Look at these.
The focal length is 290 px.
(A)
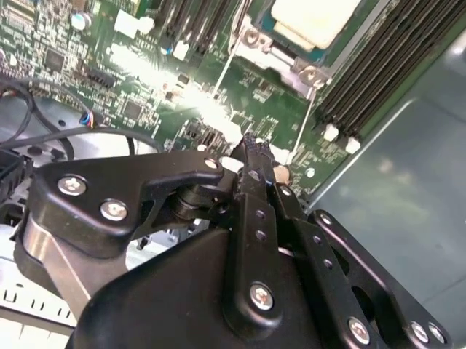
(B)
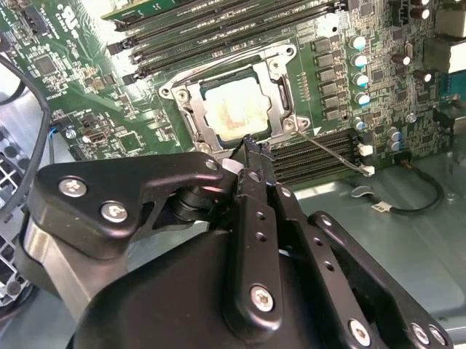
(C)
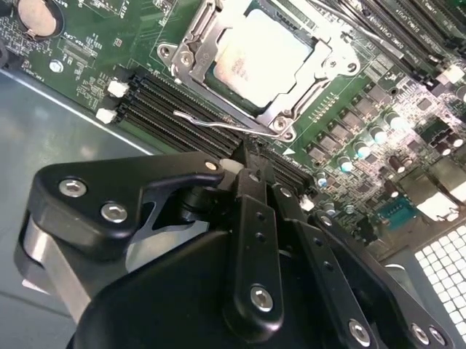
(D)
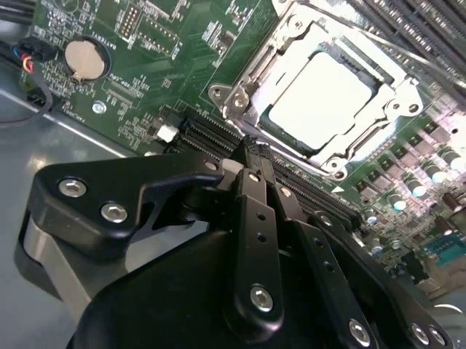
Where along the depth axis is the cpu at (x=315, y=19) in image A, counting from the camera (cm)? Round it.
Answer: 17 cm
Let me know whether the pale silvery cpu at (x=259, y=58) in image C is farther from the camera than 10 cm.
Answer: yes
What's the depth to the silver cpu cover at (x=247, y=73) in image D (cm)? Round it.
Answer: 15 cm
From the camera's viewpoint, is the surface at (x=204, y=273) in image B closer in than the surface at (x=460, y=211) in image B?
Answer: yes
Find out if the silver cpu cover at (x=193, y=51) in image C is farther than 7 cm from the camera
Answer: yes
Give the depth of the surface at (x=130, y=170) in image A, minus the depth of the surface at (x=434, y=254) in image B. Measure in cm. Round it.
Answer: -9 cm
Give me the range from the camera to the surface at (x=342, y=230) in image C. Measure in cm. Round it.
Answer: 11 cm
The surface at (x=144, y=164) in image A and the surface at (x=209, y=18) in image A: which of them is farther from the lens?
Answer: the surface at (x=209, y=18) in image A
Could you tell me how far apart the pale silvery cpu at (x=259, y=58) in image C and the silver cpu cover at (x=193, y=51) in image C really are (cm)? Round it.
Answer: 4 cm
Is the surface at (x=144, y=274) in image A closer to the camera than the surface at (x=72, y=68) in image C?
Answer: yes
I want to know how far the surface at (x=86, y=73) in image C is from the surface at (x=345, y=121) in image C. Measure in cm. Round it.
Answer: 16 cm
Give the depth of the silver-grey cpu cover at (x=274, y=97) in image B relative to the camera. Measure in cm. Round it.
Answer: 21 cm
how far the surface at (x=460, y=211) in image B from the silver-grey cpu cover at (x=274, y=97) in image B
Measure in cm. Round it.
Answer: 15 cm
